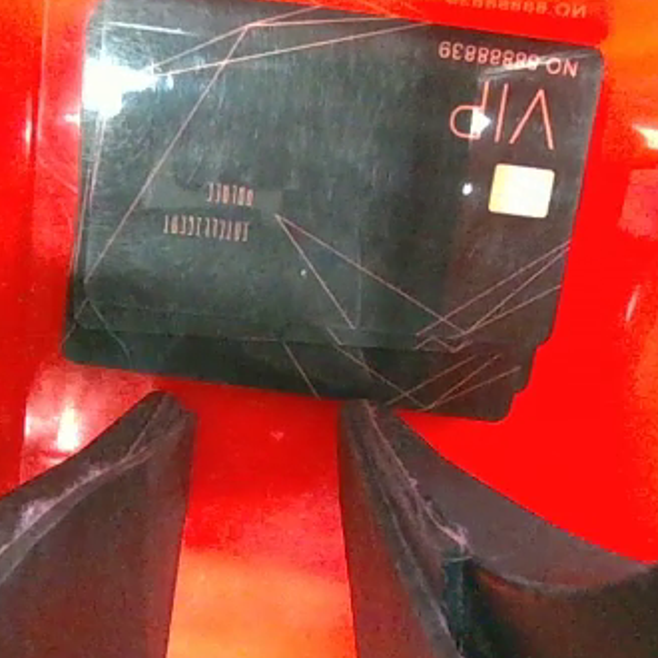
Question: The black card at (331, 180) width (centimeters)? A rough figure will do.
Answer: 6 centimeters

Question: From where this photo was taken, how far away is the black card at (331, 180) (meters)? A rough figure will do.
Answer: 0.14 meters

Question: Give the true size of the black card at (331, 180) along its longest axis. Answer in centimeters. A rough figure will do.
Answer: 9 centimeters

